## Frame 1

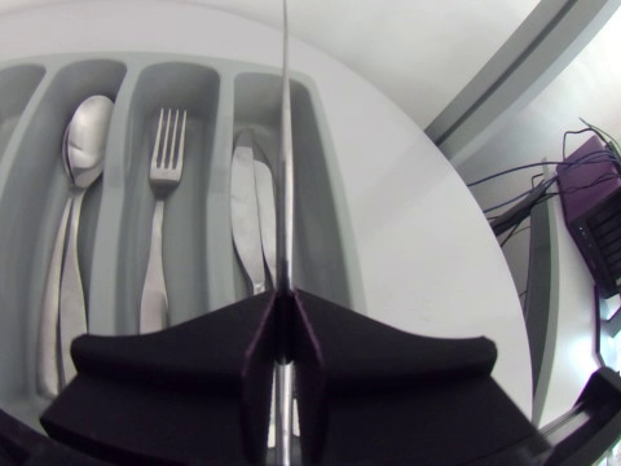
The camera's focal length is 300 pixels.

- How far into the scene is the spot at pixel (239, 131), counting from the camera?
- around 0.221 meters
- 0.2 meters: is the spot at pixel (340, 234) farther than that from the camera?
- no
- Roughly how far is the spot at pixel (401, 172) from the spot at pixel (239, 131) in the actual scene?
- around 0.166 meters
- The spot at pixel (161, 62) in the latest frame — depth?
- around 0.152 meters
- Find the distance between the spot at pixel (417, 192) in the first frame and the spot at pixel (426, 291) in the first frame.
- around 0.105 meters
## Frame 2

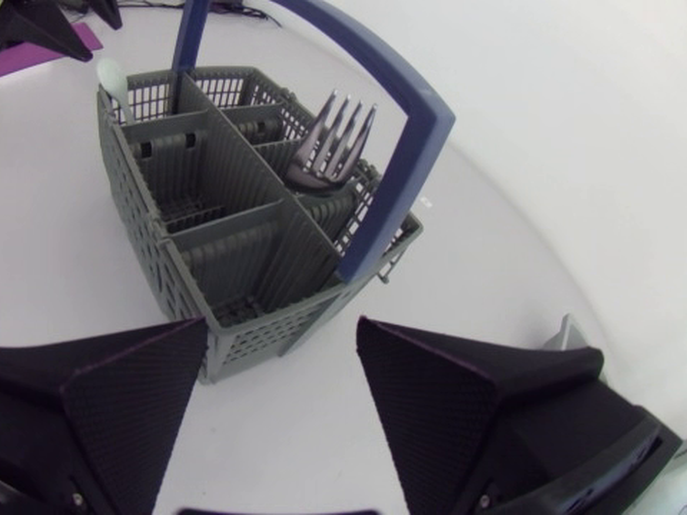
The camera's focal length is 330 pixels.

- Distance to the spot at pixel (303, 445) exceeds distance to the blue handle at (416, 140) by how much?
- around 0.104 meters
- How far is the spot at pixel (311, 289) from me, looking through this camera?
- around 0.185 meters
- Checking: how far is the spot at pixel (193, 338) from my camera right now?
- around 0.092 meters
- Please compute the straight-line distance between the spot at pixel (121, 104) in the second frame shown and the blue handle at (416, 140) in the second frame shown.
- around 0.217 meters
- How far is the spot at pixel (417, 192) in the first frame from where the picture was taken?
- around 0.286 meters
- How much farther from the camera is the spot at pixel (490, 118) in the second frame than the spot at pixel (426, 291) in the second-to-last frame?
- 0.351 meters
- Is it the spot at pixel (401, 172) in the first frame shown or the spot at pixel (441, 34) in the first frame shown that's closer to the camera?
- the spot at pixel (401, 172) in the first frame shown
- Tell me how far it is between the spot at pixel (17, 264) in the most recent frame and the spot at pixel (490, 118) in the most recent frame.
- around 0.774 meters
